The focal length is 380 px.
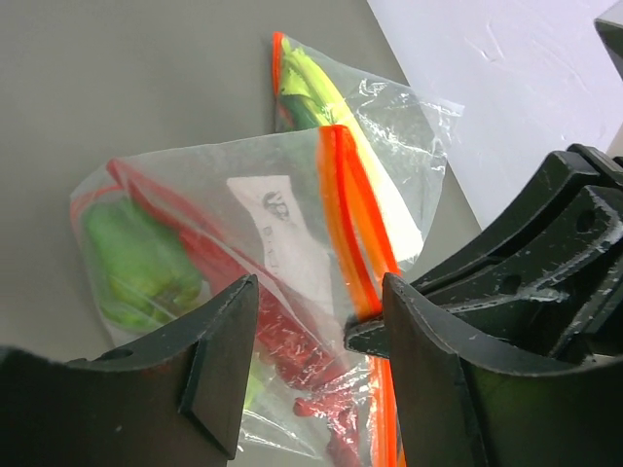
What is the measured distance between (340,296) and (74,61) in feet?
1.153

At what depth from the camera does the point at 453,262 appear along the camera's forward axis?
0.168 meters

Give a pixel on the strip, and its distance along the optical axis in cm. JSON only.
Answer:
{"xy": [347, 214], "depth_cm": 16.0}

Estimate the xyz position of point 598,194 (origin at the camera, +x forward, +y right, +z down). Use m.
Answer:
(0.122, 0.091, -0.013)

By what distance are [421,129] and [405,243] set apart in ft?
0.481

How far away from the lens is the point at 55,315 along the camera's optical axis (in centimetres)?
30.1

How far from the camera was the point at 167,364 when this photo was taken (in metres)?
0.066

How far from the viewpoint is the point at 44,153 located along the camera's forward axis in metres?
0.320

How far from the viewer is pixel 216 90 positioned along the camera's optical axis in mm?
435

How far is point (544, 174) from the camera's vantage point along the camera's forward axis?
14.7cm

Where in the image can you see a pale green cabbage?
(136, 264)

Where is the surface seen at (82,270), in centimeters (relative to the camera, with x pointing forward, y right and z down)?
(31.8, -19.8, 3.1)

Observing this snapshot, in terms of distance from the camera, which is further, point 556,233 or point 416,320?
point 556,233

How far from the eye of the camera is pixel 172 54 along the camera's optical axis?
1.354ft

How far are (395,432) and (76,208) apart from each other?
303mm

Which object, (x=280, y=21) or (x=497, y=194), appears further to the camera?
(x=497, y=194)

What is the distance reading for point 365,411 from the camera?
0.188m

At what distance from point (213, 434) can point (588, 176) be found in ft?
0.477

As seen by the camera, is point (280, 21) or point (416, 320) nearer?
point (416, 320)
